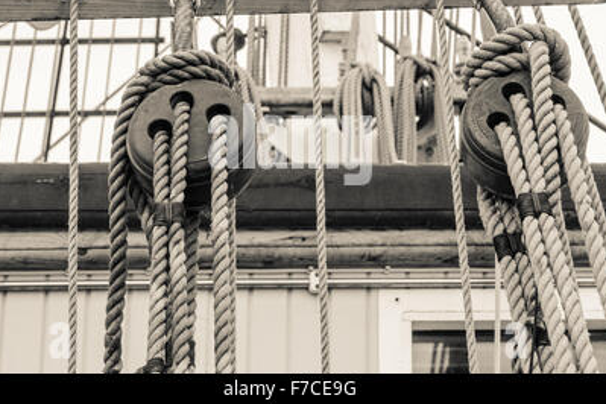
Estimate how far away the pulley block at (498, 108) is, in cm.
325.6
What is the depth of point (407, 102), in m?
5.522
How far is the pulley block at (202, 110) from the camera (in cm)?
322.9
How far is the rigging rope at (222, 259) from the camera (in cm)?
314.3
